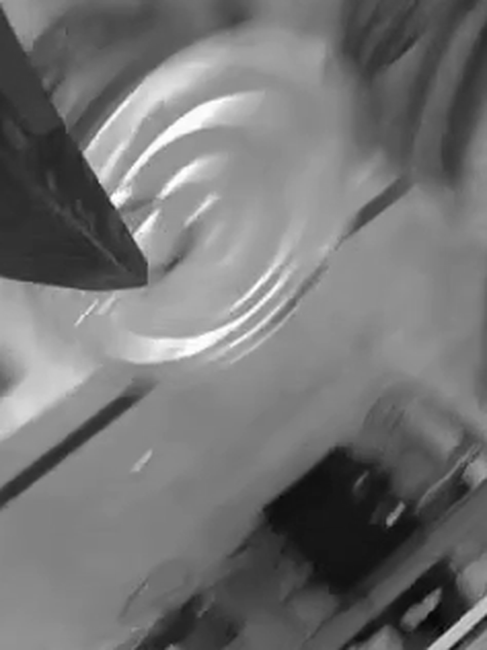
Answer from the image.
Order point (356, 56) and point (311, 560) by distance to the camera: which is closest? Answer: point (356, 56)
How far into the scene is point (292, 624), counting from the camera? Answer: Estimated at 2.67 metres.
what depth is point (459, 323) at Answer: 2.81 metres, roughly.
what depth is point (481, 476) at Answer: Depth: 2.84 metres.
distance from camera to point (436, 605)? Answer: That's 2.65 metres.
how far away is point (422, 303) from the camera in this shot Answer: About 2.50 metres from the camera.
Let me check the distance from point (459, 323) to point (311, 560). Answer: Best guess: 1.14 metres.
